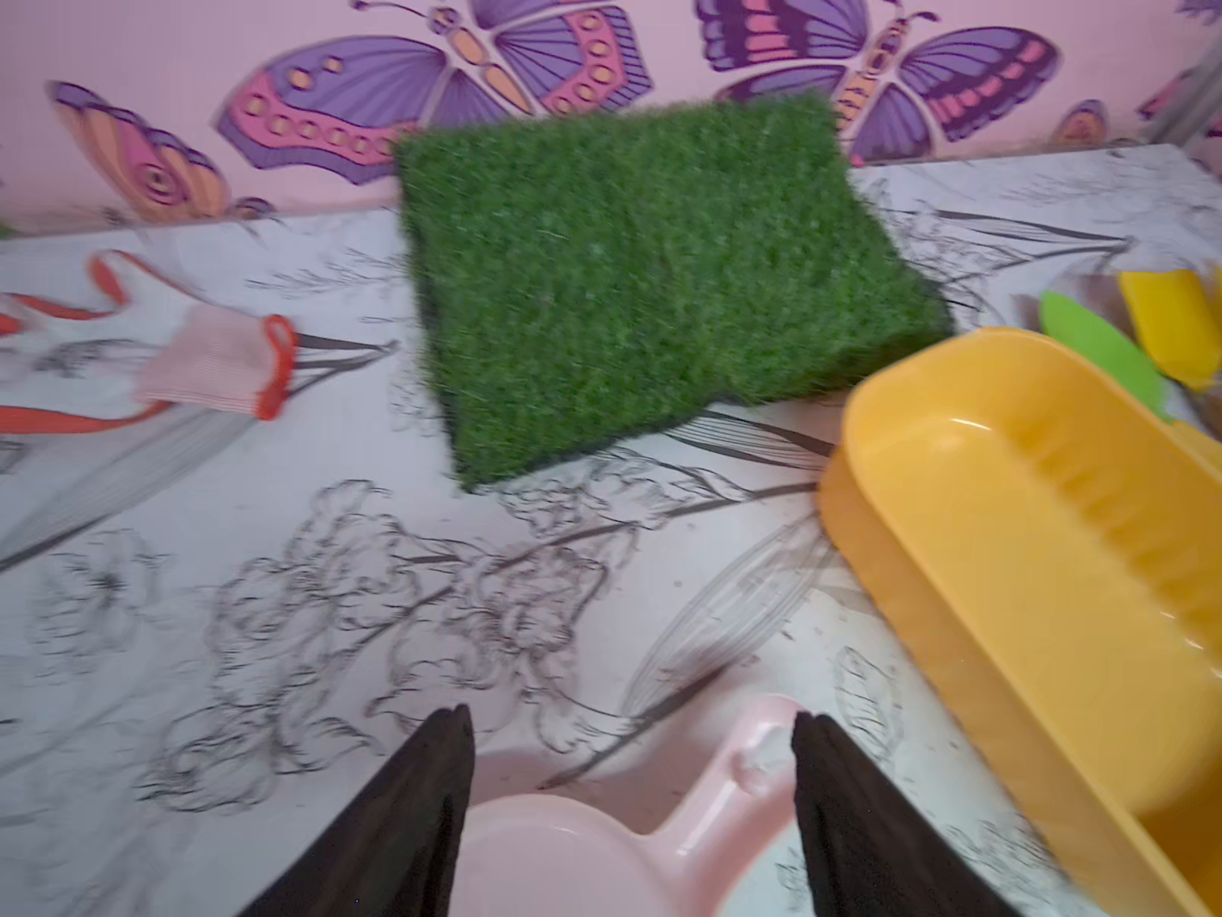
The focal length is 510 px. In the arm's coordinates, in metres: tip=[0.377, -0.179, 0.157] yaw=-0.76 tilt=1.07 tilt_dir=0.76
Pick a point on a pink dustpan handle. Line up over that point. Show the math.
Pink dustpan handle: at (732, 813)
Where the gripper would land: (606, 786)
Error right in the image ≈ 0.045 m
Error up in the image ≈ -0.010 m
Image right, in the arm's axes = (cos(yaw), sin(yaw)) = (cos(-0.76), sin(-0.76)) = (0.725, -0.689)
Image up, in the arm's axes = (-sin(yaw), cos(yaw)) = (0.689, 0.725)
Move = error right × image right + error up × image up = 0.045 × (0.725, -0.689) + (-0.010) × (0.689, 0.725) = (0.026, -0.038) m
New position = tip + move = (0.377, -0.179) + (0.026, -0.038) = (0.403, -0.217) m
Distance to move = √(0.026² + (-0.038)²) = 0.046 m
Lined up before moving (within 0.02 m)? 0.046 ≥ 0.02, so no
